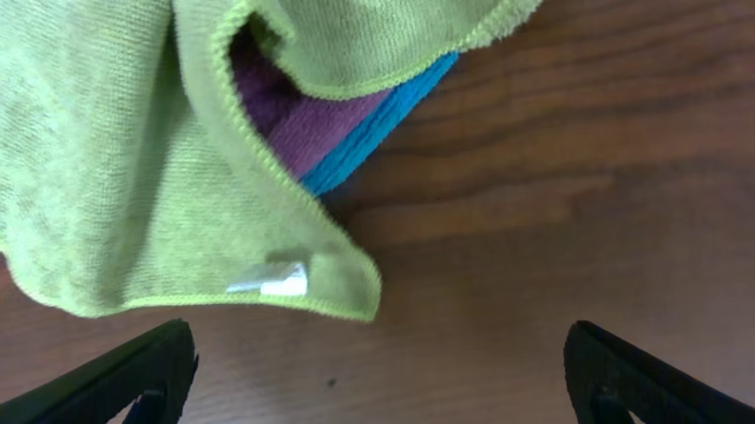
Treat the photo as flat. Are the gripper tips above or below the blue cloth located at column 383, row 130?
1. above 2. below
2
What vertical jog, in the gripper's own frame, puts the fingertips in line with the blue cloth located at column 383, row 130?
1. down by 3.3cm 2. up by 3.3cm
2
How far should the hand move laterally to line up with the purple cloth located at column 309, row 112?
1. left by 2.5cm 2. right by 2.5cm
1
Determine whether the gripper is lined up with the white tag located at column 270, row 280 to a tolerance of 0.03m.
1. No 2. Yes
1
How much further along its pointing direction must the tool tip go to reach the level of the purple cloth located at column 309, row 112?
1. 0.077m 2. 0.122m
1
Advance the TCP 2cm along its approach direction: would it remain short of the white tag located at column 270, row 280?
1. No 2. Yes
2
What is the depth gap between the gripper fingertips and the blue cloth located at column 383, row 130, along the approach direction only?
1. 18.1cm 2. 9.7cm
2
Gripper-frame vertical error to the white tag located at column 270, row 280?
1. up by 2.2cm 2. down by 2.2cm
2
